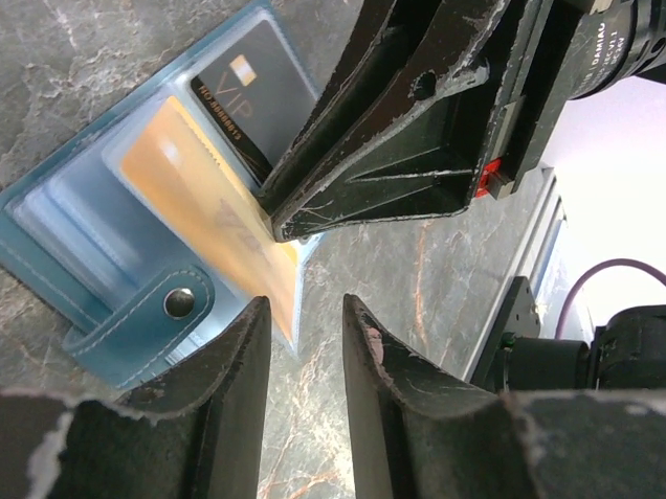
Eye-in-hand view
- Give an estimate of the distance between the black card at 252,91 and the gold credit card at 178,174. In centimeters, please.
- Best guess: 6.7 cm.
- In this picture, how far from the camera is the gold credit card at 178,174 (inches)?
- The gold credit card at 178,174 sits about 6.2 in away.
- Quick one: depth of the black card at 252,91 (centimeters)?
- 20.2 cm from the camera.
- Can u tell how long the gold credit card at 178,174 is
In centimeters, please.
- Somewhere around 9.2 cm.
